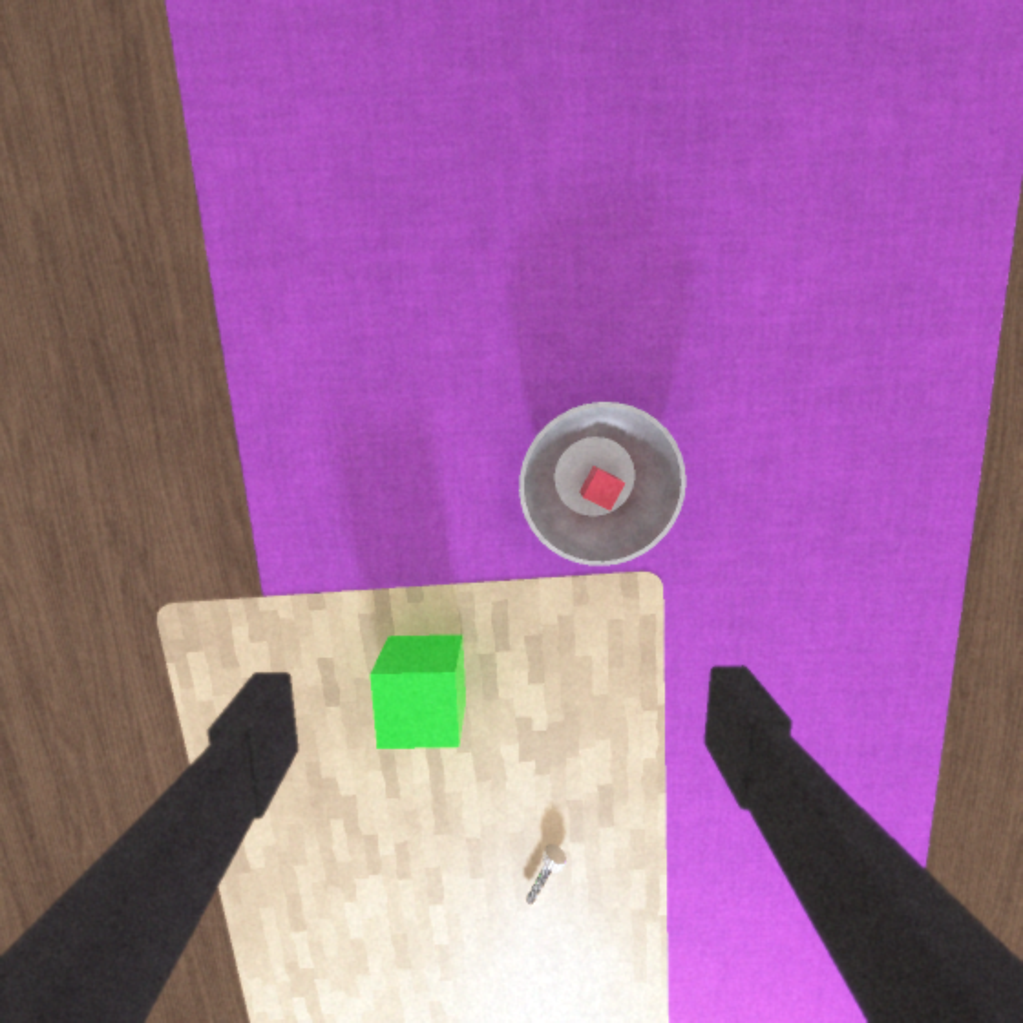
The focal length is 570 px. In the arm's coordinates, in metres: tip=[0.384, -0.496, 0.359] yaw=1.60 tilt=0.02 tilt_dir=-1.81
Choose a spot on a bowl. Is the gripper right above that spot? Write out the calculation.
Bowl: at (616, 453)
Where the gripper would land: (510, 471)
Error right in the image ≈ 0.072 m
Error up in the image ≈ 0.013 m
Image right, in the arm's axes = (cos(yaw), sin(yaw)) = (cos(1.60), sin(1.60)) = (-0.029, 1.000)
Image up, in the arm's axes = (-sin(yaw), cos(yaw)) = (-1.000, -0.029)
Move = error right * image right + error up * image up = 0.072 * (-0.029, 1.000) + 0.013 * (-1.000, -0.029) = (-0.015, 0.072) m
New position = tip + move = (0.384, -0.496) + (-0.015, 0.072) = (0.369, -0.424) m
Distance to move = sqrt((-0.015)^2 + 0.072^2) = 0.074 m
Lined up (within 0.02 m)? 0.074 >= 0.02, so no
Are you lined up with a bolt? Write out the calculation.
Bolt: at (550, 861)
Where the gripper would land: (510, 471)
Error right in the image ≈ 0.029 m
Error up in the image ≈ -0.307 m
Image right, in the arm's axes = (cos(yaw), sin(yaw)) = (cos(1.60), sin(1.60)) = (-0.029, 1.000)
Image up, in the arm's axes = (-sin(yaw), cos(yaw)) = (-1.000, -0.029)
Move = error right * image right + error up * image up = 0.029 * (-0.029, 1.000) + (-0.307) * (-1.000, -0.029) = (0.306, 0.038) m
New position = tip + move = (0.384, -0.496) + (0.306, 0.038) = (0.690, -0.458) m
Distance to move = sqrt(0.306^2 + 0.038^2) = 0.308 m
Lined up (within 0.02 m)? 0.308 >= 0.02, so no
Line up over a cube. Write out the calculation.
Cube: at (601, 488)
Where the gripper would land: (510, 471)
Error right in the image ≈ 0.060 m
Error up in the image ≈ -0.008 m
Image right, in the arm's axes = (cos(yaw), sin(yaw)) = (cos(1.60), sin(1.60)) = (-0.029, 1.000)
Image up, in the arm's axes = (-sin(yaw), cos(yaw)) = (-1.000, -0.029)
Move = error right * image right + error up * image up = 0.060 * (-0.029, 1.000) + (-0.008) * (-1.000, -0.029) = (0.006, 0.060) m
New position = tip + move = (0.384, -0.496) + (0.006, 0.060) = (0.390, -0.436) m
Distance to move = sqrt(0.006^2 + 0.060^2) = 0.060 m
Lined up to begin with (within 0.02 m)? 0.060 >= 0.02, so no
